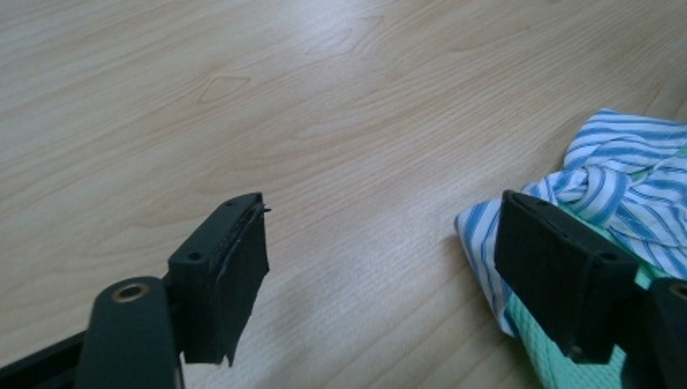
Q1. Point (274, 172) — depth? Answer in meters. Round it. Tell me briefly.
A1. The camera sees point (274, 172) at a depth of 0.17 meters.

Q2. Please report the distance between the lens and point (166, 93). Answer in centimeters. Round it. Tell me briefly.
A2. Point (166, 93) appears at a camera distance of 19 centimeters.

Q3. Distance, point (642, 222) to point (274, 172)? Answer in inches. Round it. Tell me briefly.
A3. As the crow flies, point (642, 222) to point (274, 172) is 6 inches.

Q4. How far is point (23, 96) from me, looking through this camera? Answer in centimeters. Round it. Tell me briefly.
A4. Point (23, 96) sits 19 centimeters from the camera.

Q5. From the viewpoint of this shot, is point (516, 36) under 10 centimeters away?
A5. No.

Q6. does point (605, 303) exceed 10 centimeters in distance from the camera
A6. No.

